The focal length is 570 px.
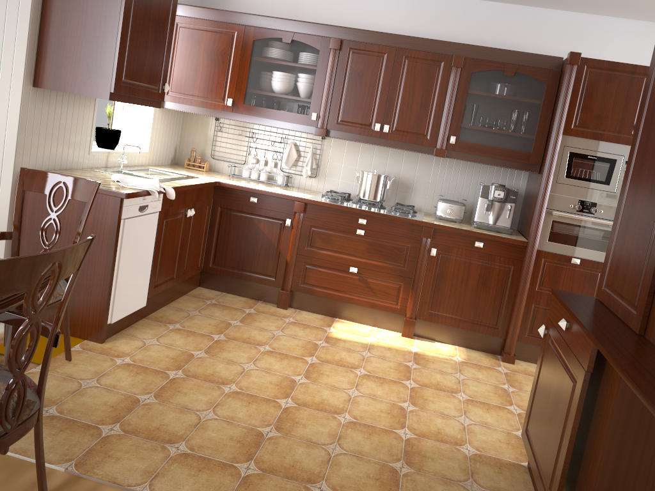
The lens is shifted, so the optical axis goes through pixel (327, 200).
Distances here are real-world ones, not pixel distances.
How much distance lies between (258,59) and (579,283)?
2.68 m

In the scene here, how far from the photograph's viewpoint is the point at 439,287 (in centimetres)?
385

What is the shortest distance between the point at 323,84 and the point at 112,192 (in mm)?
1740

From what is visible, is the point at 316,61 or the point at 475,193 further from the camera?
the point at 475,193

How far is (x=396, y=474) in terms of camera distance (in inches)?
88.4

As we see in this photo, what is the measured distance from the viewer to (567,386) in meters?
1.95

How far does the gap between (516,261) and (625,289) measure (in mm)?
1697

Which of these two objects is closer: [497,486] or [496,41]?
[497,486]

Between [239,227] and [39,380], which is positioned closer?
[39,380]

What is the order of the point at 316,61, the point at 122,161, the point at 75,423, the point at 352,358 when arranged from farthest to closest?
the point at 316,61
the point at 122,161
the point at 352,358
the point at 75,423

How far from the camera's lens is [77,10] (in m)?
2.85

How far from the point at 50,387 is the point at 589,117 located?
3.36m

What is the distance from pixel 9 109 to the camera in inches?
112

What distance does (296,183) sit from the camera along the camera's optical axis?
180 inches

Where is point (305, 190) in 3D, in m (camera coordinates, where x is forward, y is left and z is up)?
(4.46, 0.17, 0.08)

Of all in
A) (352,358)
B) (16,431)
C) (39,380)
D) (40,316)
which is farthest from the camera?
(352,358)

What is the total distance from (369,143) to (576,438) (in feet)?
8.02

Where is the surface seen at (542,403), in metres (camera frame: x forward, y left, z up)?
(2.23, -0.85, -0.80)

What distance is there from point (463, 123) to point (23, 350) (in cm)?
302

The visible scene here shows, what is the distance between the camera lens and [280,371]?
3.00 meters

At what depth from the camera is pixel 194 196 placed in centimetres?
376

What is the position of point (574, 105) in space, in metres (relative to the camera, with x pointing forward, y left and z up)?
(3.60, -1.57, 0.60)

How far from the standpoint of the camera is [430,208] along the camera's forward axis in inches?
173
